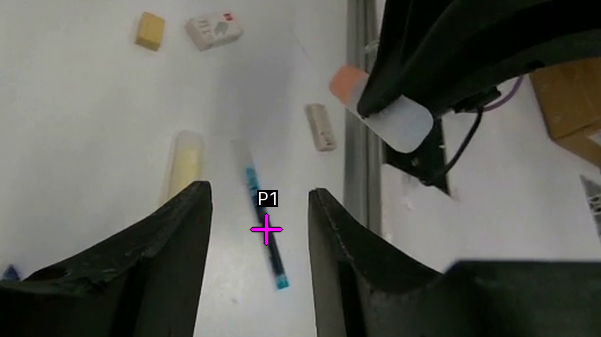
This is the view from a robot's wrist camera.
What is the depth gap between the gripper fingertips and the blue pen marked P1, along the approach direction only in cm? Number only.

11.8

